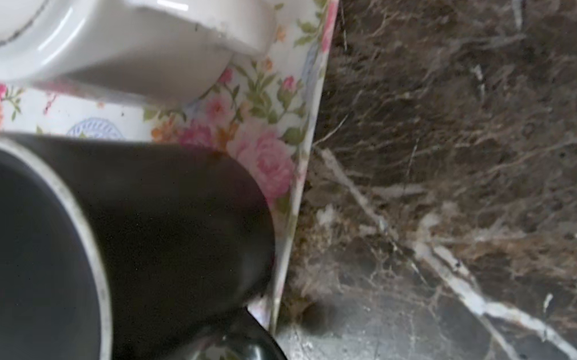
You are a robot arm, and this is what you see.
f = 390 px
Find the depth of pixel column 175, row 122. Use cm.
18.5
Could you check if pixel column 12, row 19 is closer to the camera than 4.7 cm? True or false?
False.
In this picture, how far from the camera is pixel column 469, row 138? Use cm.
14.7
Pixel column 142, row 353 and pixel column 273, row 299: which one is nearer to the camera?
pixel column 142, row 353
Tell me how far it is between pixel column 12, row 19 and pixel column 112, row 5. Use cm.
2.7
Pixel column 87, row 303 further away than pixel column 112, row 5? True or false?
False.
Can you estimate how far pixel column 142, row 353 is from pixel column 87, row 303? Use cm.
1.7
